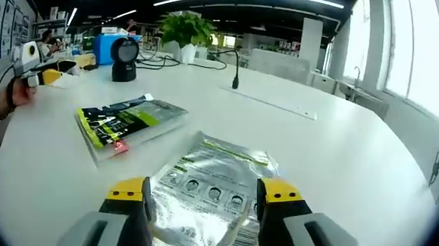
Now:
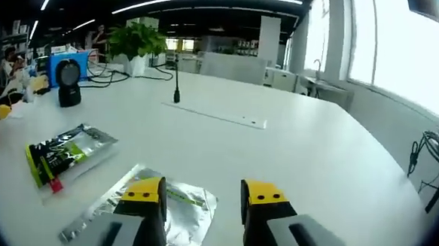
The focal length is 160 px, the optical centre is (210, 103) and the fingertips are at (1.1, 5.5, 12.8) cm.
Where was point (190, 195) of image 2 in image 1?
[256, 158]
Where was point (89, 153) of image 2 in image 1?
[160, 119]
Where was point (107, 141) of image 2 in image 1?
[177, 112]
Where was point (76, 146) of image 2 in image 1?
[143, 112]
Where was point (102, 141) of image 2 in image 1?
[172, 111]
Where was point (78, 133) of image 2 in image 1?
[142, 103]
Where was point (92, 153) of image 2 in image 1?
[163, 119]
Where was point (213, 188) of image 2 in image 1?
[274, 155]
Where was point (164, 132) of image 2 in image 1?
[229, 111]
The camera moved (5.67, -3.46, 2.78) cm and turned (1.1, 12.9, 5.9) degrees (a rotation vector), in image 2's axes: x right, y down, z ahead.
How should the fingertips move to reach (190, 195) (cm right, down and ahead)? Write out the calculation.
In image 1: (256, 158)
Lens distortion: too large to triangulate
Depth ≈ 16.4 cm
Right of the camera ≈ -2.2 cm
Down from the camera ≈ 10.7 cm
From the fingertips = (right, down, depth) - fingertips = (-2.2, 10.7, 16.4) - (1.1, 5.5, 12.8) = (-3.3, 5.2, 3.6) cm
Between the fingers? no
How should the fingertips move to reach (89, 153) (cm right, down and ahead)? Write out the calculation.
In image 1: (160, 119)
Lens distortion: too large to triangulate
Depth ≈ 17.2 cm
Right of the camera ≈ -17.3 cm
Down from the camera ≈ 7.0 cm
From the fingertips = (right, down, depth) - fingertips = (-17.3, 7.0, 17.2) - (1.1, 5.5, 12.8) = (-18.4, 1.5, 4.4) cm
Between the fingers? no
